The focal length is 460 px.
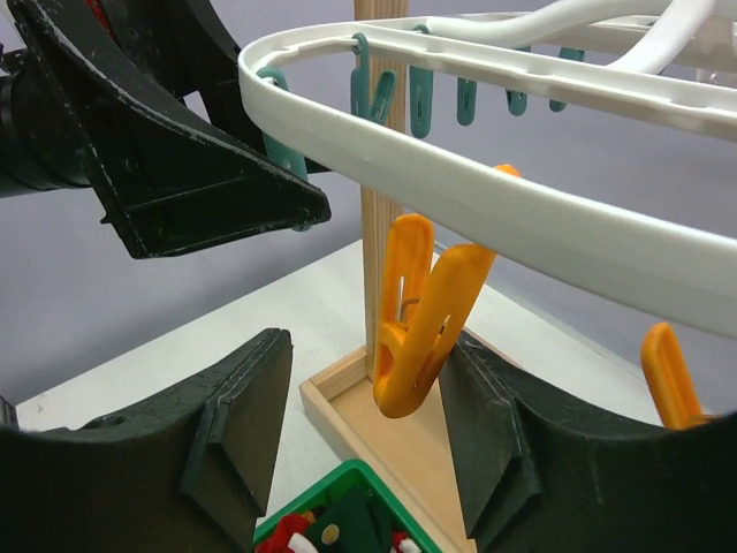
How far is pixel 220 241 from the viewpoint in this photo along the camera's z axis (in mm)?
194

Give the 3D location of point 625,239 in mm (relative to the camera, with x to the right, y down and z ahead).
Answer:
(46, -6, 79)

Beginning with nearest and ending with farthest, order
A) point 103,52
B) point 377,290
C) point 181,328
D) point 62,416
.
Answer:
1. point 103,52
2. point 377,290
3. point 62,416
4. point 181,328

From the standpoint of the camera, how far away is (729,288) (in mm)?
73

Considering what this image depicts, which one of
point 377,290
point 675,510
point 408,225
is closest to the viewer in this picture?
point 675,510

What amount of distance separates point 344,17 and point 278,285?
18.01 inches

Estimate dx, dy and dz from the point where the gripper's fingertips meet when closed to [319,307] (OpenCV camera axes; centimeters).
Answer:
(-7.6, 3.5, 61.9)

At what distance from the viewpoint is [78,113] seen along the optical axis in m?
0.159

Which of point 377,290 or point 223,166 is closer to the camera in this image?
point 223,166

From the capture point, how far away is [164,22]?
0.211 meters

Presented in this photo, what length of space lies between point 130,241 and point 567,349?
627 millimetres

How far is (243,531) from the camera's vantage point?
0.311ft

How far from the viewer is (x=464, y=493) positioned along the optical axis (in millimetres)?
112

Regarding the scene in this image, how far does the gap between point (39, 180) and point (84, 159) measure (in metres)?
0.069

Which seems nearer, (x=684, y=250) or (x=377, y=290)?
(x=684, y=250)

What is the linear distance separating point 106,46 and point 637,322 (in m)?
0.673

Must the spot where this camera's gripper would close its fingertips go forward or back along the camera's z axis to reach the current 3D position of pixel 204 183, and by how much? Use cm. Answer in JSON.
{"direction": "forward", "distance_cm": 3.2}

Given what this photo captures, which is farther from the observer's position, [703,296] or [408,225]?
[408,225]

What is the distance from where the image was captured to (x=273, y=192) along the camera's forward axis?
0.592 feet

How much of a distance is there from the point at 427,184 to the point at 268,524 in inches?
17.22

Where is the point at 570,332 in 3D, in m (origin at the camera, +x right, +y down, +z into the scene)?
(0.315, 0.088, 0.696)

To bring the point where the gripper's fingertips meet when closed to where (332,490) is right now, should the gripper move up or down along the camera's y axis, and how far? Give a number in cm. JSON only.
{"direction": "down", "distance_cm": 20.2}

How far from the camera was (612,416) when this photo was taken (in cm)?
7.6

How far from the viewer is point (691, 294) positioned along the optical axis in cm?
7.7

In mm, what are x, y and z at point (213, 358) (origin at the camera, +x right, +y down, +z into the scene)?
(-233, 128, 690)

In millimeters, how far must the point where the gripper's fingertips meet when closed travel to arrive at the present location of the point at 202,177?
90

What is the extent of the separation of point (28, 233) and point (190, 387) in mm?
642
